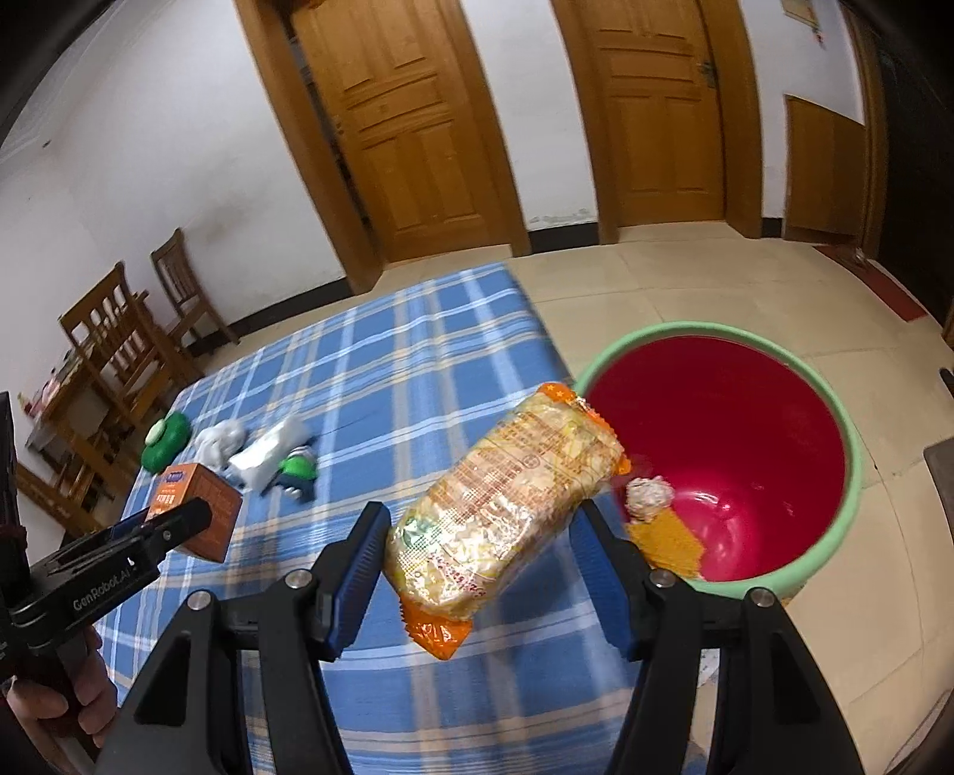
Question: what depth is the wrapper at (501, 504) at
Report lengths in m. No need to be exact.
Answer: approx. 0.11 m

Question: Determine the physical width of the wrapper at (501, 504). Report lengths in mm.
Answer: approx. 38 mm

